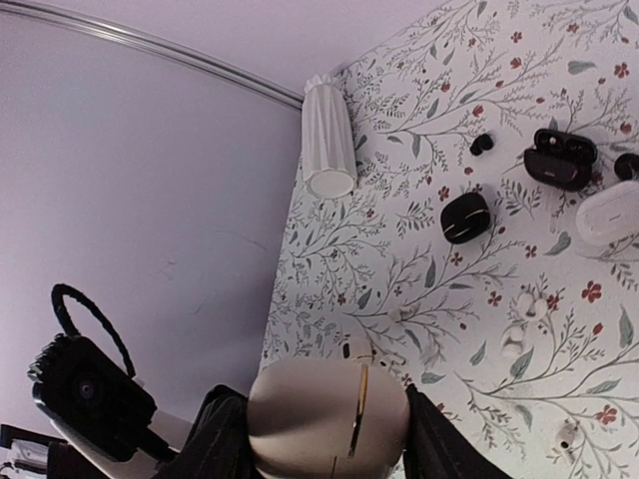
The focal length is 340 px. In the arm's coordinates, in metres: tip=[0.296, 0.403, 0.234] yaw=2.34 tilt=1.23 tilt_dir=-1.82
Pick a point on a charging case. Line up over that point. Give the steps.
Charging case: at (464, 219)
Going straight down, the gripper lands at: (567, 374)
Error right in the image ≈ -0.054 m
Error up in the image ≈ 0.160 m
Image right, in the arm's axes = (cos(yaw), sin(yaw)) = (cos(2.34), sin(2.34)) = (-0.696, 0.718)
Image up, in the arm's axes = (-sin(yaw), cos(yaw)) = (-0.718, -0.696)
Move = error right × image right + error up × image up = -0.054 × (-0.696, 0.718) + 0.160 × (-0.718, -0.696) = (-0.077, -0.150) m
Target = tip + move = (0.296, 0.403) + (-0.077, -0.150) = (0.219, 0.253) m
Length of the move = √((-0.077)² + (-0.150)²) = 0.169 m
Lined up to begin with (within 0.02 m)? 0.169 ≥ 0.02, so no
